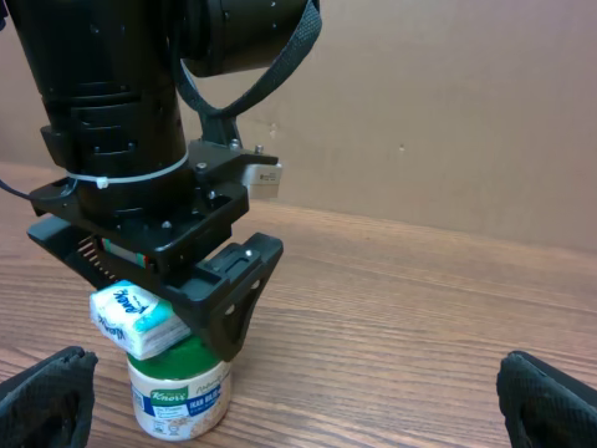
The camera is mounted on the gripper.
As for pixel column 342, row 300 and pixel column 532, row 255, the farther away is pixel column 532, row 255.
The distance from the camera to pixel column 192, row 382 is 0.242 m.
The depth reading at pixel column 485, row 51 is 0.510 m.
